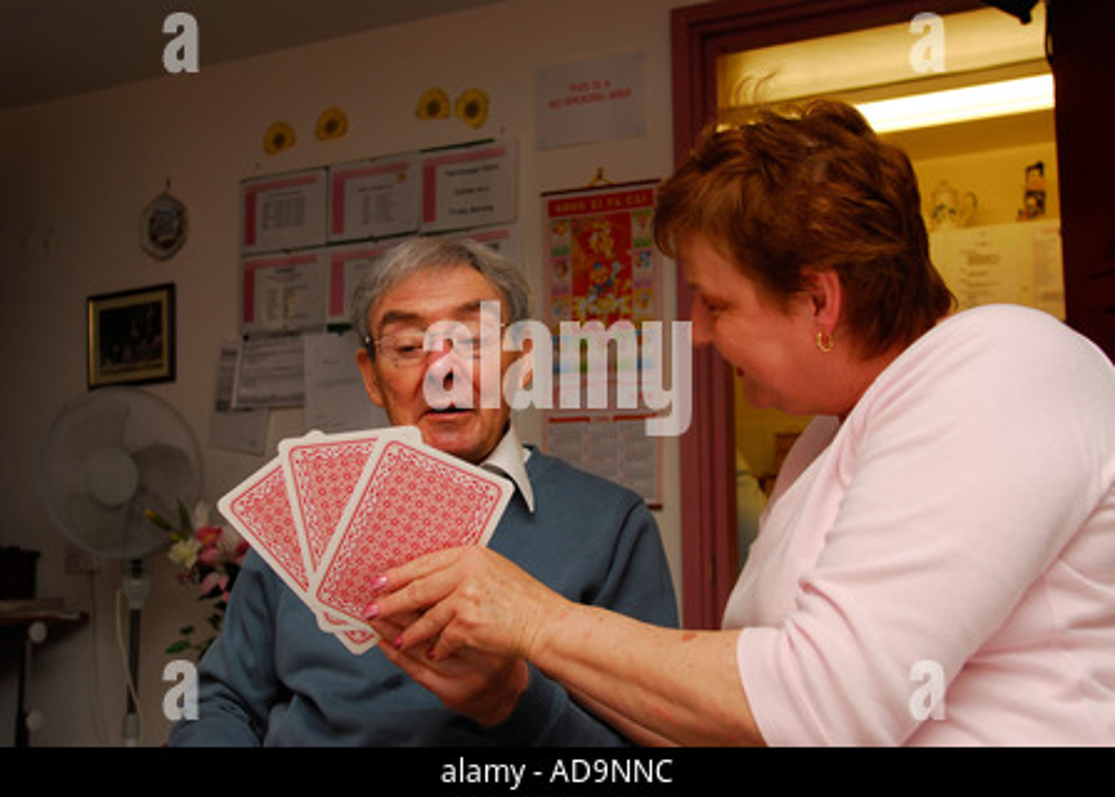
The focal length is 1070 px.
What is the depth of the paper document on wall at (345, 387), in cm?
315.2
